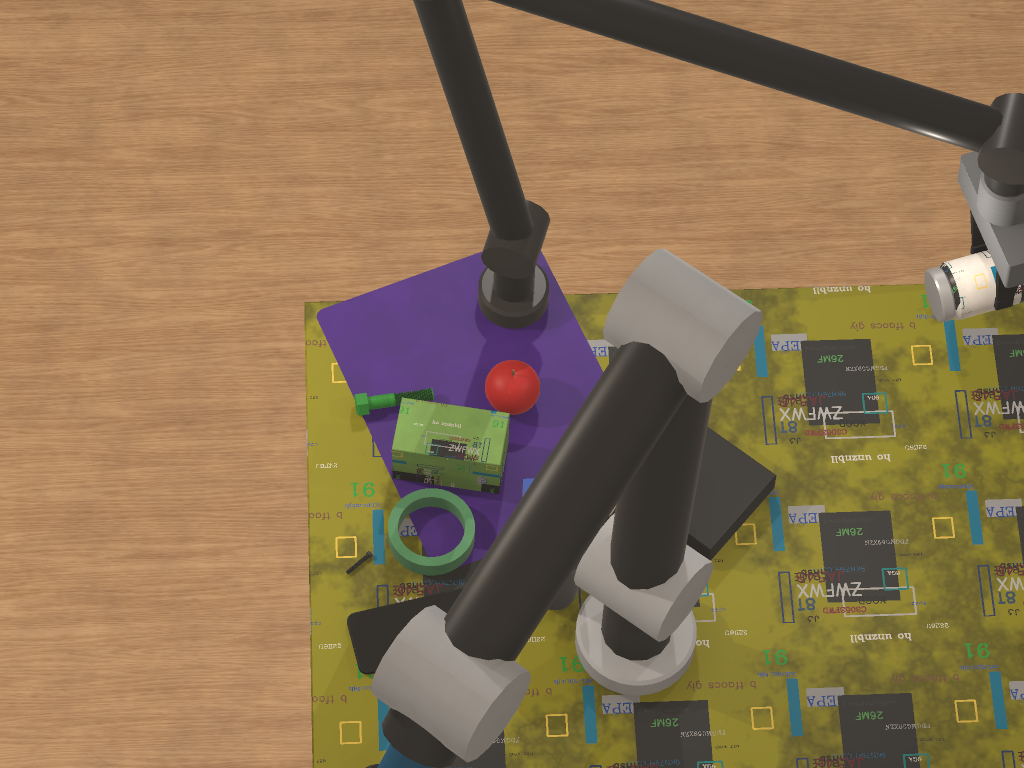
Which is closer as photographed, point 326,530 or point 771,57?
point 771,57

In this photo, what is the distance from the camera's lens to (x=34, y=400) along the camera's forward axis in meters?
4.754

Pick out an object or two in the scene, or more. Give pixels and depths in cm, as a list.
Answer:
- box (450, 445): 365.1 cm
- bolt (388, 400): 373.7 cm

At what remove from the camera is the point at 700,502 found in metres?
3.665

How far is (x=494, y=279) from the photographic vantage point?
3.775 metres

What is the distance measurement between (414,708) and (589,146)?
212.3cm

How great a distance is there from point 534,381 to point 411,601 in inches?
11.75

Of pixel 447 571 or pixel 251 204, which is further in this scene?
pixel 251 204

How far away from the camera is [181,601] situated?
460.0 cm

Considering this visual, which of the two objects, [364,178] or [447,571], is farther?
[364,178]

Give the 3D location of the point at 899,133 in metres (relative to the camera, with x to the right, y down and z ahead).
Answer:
(0.601, -0.389, 5.016)

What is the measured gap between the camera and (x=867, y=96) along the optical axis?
128.18 inches

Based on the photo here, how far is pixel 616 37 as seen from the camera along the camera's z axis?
327.5 cm

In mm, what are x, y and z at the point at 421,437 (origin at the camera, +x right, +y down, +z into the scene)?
(-102, 61, 3655)

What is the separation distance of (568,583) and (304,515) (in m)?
1.170

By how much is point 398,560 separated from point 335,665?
0.146 meters

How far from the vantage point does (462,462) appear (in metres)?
3.648

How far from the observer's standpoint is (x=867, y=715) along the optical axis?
357.8 centimetres
